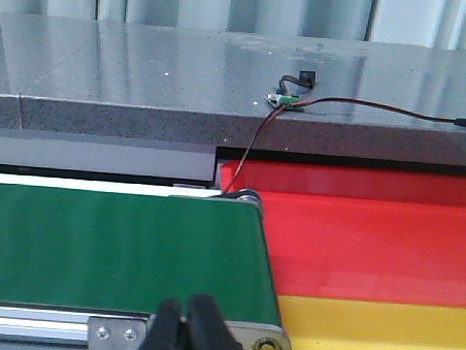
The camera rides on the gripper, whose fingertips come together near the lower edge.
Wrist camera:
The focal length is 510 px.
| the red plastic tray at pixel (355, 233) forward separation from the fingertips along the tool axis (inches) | 15 |
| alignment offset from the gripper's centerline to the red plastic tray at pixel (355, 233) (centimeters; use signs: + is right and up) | (+17, -15) |
